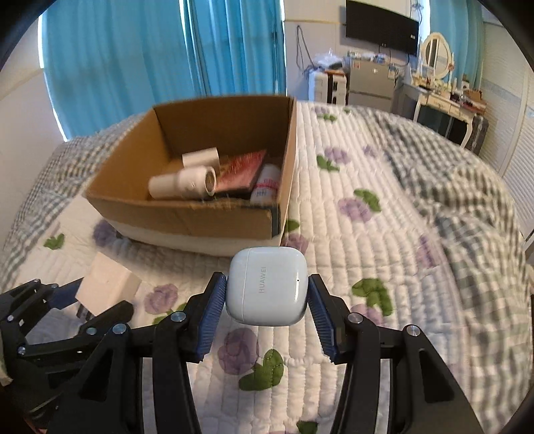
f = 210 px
> Would moving the white roll a bit to the left, as the camera sees it, bring it sideways closer to the white tube?
[a] yes
[b] no
[b] no
> In the camera image, the white tube is absent from which side of the white roll: right or left?
[a] right
[b] left
[b] left
